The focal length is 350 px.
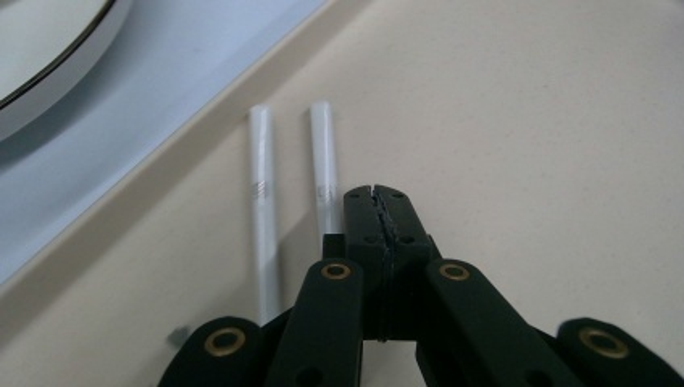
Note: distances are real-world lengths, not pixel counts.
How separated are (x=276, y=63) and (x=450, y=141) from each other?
0.232 feet

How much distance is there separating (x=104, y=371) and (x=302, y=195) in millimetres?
76

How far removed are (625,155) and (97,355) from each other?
0.193 meters

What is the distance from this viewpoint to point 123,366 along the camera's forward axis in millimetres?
98

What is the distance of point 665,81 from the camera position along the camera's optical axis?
150 millimetres

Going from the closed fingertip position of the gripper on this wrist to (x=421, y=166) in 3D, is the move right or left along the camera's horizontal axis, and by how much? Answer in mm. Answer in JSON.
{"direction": "right", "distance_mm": 19}

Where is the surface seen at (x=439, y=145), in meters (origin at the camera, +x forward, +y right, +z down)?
(0.131, 0.036, -0.018)

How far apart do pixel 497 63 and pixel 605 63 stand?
0.164ft

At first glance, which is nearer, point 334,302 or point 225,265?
point 334,302

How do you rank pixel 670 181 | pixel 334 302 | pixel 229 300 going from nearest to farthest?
pixel 334 302, pixel 229 300, pixel 670 181

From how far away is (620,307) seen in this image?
0.376 ft

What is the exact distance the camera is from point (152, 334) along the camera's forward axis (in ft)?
0.332

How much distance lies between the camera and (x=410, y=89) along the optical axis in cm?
13.8

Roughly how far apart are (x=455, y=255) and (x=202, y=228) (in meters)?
0.083

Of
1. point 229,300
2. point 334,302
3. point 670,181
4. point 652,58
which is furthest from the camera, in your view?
point 652,58

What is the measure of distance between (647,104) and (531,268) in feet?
0.308

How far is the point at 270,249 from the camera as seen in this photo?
0.368 ft

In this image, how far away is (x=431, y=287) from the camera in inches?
2.69

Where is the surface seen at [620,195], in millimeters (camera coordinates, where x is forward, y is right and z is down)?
(129, 103, 1)

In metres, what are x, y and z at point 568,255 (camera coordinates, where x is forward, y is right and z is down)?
(0.119, 0.078, 0.021)

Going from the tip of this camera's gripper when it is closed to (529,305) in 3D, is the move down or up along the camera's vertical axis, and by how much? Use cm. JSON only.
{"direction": "down", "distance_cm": 2.9}

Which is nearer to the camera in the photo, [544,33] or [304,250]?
[304,250]

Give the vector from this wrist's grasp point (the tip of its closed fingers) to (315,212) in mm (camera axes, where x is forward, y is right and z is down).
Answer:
(4, -19, -1)

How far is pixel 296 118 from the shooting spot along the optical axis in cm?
12.9

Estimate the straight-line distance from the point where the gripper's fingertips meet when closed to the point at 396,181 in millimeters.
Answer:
19

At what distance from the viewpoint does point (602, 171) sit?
13.2 centimetres
